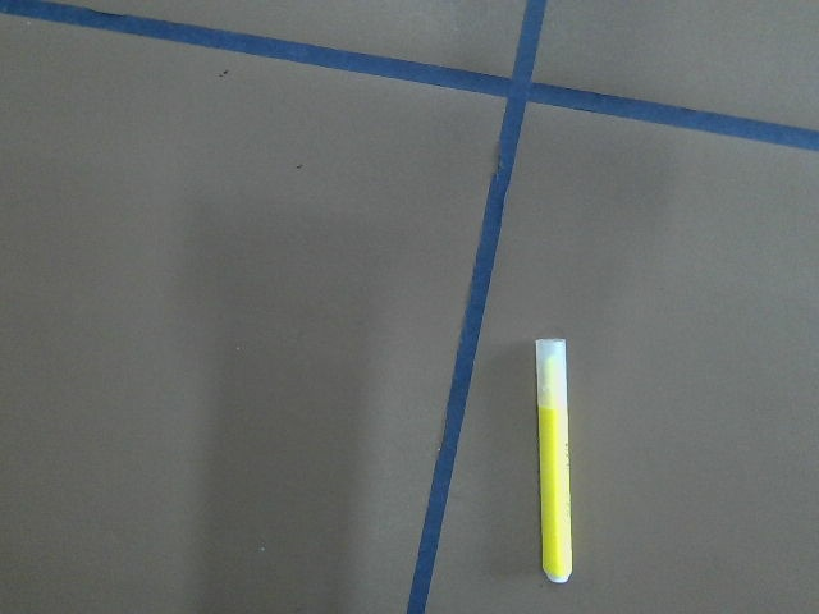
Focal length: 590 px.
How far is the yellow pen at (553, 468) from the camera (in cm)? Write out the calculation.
Physical span: about 13.3 cm
Endpoints: (550, 339), (557, 582)
Span in pixels = sqrt((557 - 550)^2 + (582 - 339)^2) = 243 px
Distance = focal length * physical span / span in pixels = 590 * 13.3 / 243 = 32.3 cm
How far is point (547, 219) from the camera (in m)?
0.319
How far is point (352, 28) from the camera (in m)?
0.318
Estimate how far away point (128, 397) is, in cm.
33.9
